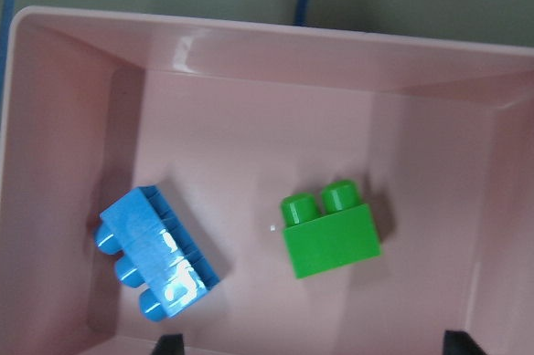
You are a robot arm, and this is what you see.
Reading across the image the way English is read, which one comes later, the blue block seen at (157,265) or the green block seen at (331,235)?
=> The green block
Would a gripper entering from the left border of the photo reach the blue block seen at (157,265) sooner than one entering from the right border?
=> Yes
